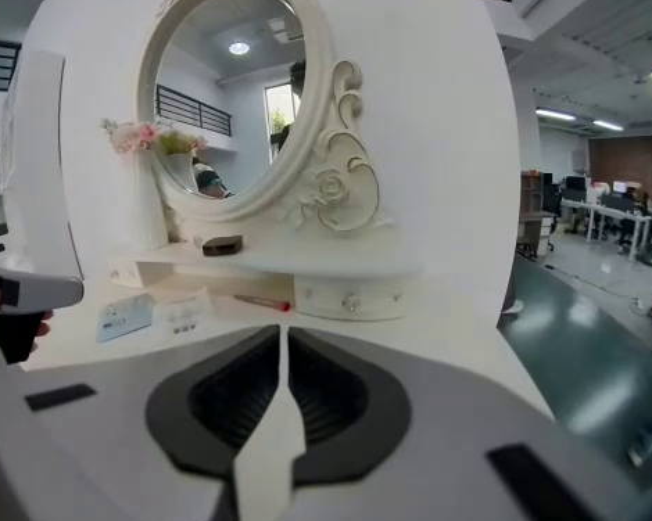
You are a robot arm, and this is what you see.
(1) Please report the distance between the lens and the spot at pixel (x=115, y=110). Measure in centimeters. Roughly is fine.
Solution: Around 32 centimeters.
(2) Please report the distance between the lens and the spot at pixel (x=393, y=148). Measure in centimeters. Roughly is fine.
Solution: Around 33 centimeters.
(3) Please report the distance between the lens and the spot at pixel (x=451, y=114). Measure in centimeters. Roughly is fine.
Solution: Around 31 centimeters.
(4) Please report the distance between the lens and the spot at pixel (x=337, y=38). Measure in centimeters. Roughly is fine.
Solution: Around 26 centimeters.
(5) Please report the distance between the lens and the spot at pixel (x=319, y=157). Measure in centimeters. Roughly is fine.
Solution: Around 34 centimeters.
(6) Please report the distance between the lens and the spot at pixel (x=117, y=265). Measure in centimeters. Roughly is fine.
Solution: Around 36 centimeters.
